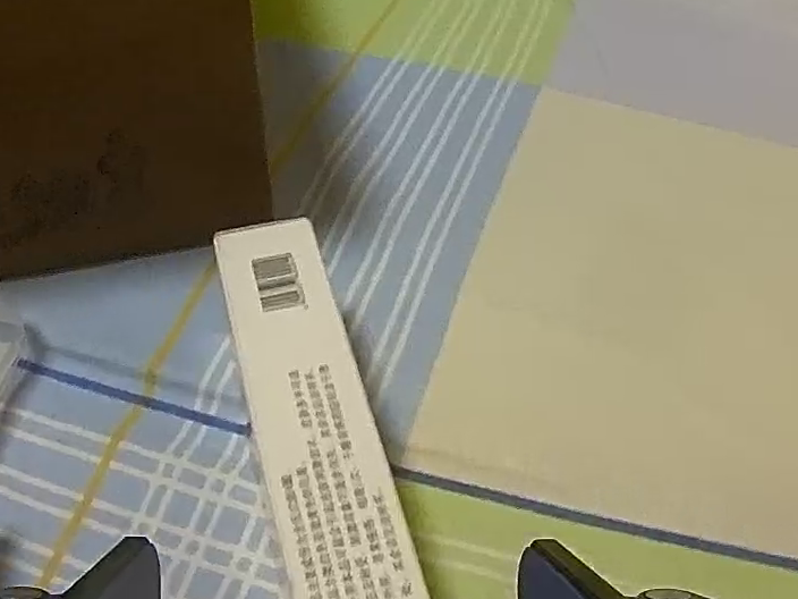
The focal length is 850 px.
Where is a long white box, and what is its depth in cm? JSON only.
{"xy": [329, 463], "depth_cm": 17.9}
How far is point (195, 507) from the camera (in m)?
0.218
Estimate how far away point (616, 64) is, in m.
0.326
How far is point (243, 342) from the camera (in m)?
0.200
